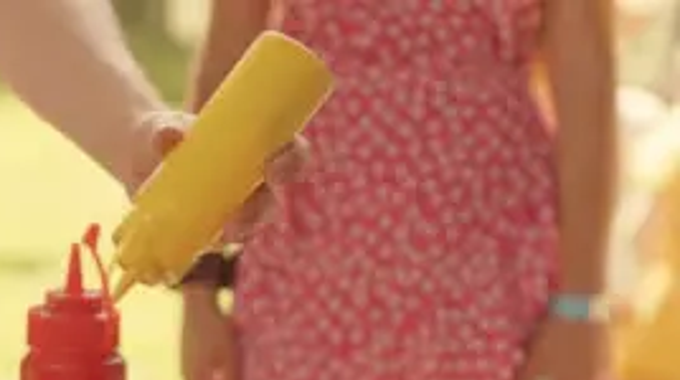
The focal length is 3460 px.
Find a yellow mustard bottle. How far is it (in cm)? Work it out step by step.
Location: (219, 160)
Endpoints: (115, 297), (305, 49)
Size in the image = √((305 - 115)² + (297 - 49)²) = 312 px
Real size ≈ 17.6 cm
Distance from the camera = focal length × real size / size in the image = 3460 × 17.6 / 312 = 195.2 cm
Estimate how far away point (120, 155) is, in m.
2.316
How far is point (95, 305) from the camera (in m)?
1.889
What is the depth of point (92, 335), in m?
1.887
